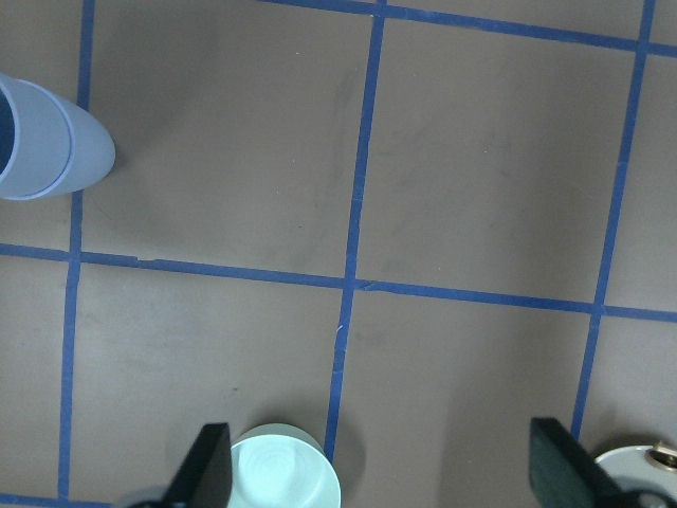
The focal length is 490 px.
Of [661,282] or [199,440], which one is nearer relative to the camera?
[199,440]

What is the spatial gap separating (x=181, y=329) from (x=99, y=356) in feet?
0.26

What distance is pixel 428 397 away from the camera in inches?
18.33

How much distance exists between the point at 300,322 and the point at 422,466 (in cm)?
18.5

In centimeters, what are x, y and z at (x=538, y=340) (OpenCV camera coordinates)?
(18.6, 8.1, 46.3)

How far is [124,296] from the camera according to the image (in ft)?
1.45

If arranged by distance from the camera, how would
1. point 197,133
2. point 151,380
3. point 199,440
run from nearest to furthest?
point 199,440
point 197,133
point 151,380

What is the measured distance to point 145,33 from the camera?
41.1cm

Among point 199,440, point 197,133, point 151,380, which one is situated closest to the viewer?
point 199,440

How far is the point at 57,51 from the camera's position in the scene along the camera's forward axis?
0.41 m

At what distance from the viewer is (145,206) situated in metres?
0.43

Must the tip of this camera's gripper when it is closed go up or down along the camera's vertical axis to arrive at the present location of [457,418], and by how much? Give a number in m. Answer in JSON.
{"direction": "down", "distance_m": 0.099}

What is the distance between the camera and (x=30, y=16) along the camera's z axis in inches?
15.97

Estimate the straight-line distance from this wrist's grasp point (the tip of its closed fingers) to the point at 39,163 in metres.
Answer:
0.26

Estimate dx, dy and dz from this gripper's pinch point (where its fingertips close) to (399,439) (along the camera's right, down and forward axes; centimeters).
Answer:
(4.4, 12.0, 31.0)

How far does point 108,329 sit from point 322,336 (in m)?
0.19

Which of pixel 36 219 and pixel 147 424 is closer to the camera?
pixel 36 219

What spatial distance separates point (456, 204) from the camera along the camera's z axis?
1.451ft

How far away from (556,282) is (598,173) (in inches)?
4.13

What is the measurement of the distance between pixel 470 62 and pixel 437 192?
0.374ft

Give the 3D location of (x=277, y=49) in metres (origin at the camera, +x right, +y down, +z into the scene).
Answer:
(-0.054, -0.174, 0.418)

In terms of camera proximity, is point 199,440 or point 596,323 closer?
point 199,440

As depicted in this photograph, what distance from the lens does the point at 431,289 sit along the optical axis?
1.482ft

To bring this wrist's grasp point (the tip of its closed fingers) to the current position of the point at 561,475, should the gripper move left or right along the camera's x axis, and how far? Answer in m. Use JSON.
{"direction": "right", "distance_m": 0.044}

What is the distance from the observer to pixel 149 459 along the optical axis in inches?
18.18

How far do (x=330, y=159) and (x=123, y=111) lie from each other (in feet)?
0.59

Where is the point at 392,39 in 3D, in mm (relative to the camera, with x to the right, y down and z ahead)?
(45, -183, 421)
